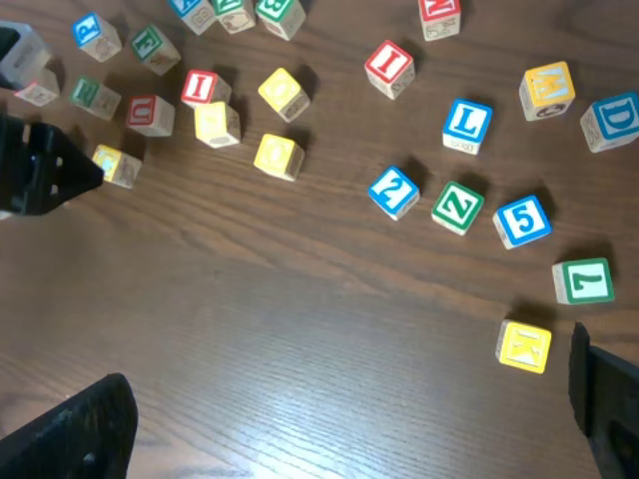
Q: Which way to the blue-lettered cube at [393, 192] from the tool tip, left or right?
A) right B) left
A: A
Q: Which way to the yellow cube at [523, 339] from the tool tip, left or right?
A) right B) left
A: A
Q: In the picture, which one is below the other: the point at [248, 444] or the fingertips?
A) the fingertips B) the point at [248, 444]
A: B
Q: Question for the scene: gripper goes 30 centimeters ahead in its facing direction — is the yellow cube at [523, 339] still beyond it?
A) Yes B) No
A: B
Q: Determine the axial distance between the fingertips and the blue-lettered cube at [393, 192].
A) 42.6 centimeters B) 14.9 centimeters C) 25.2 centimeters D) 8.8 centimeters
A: C
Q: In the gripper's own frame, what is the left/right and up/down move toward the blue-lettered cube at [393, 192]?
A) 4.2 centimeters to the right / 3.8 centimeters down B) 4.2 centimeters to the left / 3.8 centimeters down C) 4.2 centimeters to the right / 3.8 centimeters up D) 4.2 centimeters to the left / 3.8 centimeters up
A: A
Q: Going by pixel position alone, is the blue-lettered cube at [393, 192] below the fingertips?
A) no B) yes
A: A
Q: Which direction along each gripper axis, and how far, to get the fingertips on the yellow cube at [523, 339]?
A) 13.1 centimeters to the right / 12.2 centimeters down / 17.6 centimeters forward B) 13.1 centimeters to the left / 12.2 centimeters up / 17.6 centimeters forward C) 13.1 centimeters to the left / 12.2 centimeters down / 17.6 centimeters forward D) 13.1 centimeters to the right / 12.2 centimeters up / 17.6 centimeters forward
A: A
